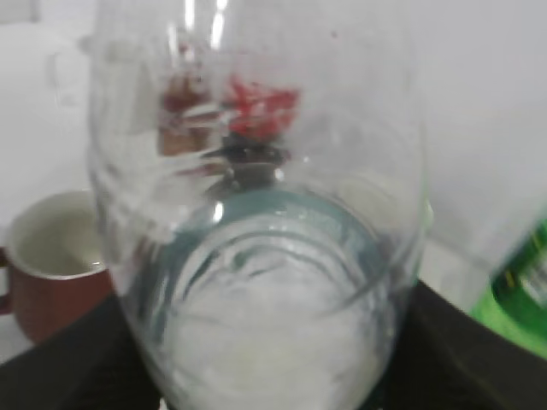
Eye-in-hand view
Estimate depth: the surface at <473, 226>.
About 41.2cm
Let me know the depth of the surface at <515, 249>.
About 23.4cm
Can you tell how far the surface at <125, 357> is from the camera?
About 7.7cm
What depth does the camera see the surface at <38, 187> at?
About 37.8cm
